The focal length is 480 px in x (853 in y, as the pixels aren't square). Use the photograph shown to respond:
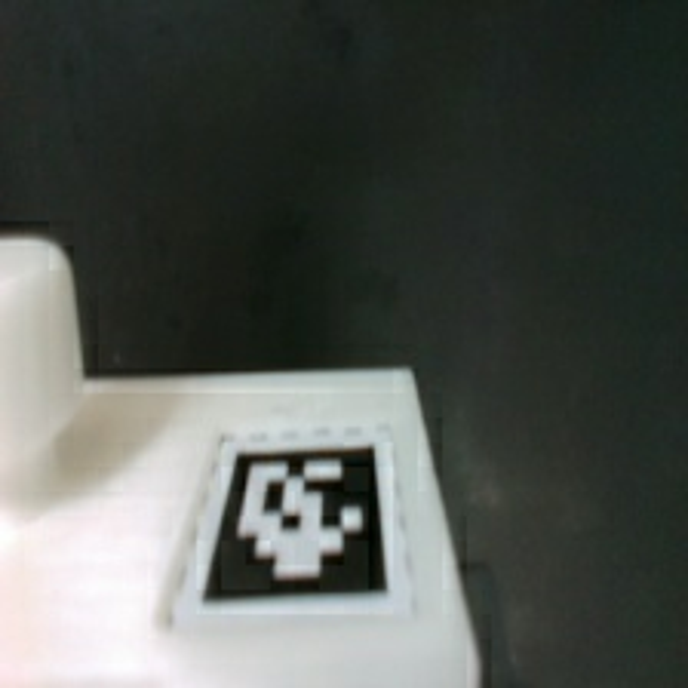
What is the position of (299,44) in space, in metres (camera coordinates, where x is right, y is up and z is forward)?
(-0.012, 0.041, 0.122)

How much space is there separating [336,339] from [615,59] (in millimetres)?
84

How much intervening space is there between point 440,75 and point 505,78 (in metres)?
0.02

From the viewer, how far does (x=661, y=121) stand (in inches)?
5.06

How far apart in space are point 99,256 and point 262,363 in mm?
45

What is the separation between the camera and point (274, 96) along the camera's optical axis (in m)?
0.12

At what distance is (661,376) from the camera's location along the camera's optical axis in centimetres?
14.2

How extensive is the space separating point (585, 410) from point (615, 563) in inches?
1.30

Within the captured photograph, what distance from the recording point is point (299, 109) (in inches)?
4.90

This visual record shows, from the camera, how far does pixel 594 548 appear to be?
152mm

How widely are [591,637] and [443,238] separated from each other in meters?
0.09

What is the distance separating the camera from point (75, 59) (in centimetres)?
12.0

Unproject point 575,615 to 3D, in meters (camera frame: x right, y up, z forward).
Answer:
(0.073, -0.050, 0.156)

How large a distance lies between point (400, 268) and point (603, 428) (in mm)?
67

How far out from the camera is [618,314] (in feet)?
0.45

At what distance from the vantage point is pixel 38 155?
12.4 centimetres

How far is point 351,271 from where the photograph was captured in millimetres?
133

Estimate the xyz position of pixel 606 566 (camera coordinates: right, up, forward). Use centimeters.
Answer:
(8.1, -4.0, 15.3)
